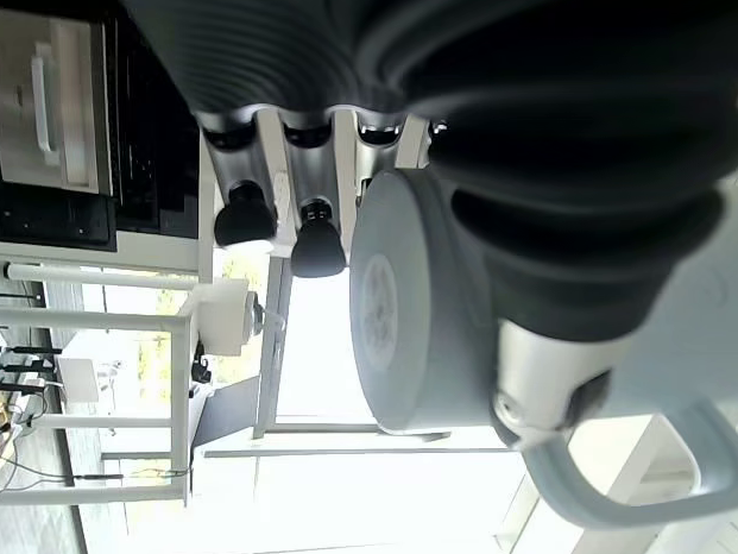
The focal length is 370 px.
Question: How far is the spot at (622, 309) from where the picture was taken, in metres?
Answer: 0.06

Question: how far apart the spot at (220, 244) and the spot at (511, 388)
In metres, please.
Answer: 0.11

Question: Does the spot at (220, 244) appear deeper in the image than the spot at (162, 315)?
Answer: no

